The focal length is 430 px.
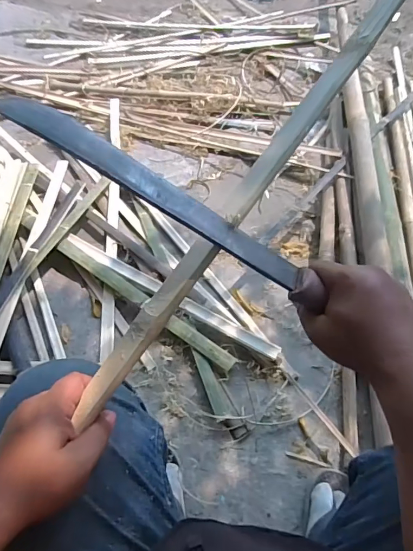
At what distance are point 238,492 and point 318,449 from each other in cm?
16.6

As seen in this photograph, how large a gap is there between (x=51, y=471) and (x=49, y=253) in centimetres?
74.3

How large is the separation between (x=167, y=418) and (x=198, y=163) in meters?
0.719

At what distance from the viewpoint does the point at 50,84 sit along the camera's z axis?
57.76 inches

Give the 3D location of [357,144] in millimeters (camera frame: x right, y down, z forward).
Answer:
(389, -338, 1119)

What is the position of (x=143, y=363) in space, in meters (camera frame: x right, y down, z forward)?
(-0.128, 0.180, 0.883)

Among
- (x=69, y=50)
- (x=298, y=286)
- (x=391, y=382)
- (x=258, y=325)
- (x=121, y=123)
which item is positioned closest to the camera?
(x=391, y=382)

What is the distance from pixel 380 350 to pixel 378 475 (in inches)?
5.80

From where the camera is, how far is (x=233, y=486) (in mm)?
768

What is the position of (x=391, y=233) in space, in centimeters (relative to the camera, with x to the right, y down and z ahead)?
(43.1, -9.9, 101.3)

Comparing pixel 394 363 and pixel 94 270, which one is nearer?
pixel 394 363

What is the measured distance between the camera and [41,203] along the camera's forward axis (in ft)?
3.676

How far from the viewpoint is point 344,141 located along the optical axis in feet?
4.038

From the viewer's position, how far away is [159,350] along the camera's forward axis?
2.967 ft

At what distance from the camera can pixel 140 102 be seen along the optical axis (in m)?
1.420

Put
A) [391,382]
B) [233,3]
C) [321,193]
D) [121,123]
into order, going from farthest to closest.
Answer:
[233,3] > [121,123] > [321,193] > [391,382]

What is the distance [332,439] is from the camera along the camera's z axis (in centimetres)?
80.5

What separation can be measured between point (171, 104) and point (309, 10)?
2.913ft

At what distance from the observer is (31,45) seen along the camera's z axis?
1.684 m

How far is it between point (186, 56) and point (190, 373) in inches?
46.91

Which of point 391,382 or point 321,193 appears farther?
point 321,193

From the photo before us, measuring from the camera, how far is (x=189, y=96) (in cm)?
141.7

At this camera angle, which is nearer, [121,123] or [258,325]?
[258,325]
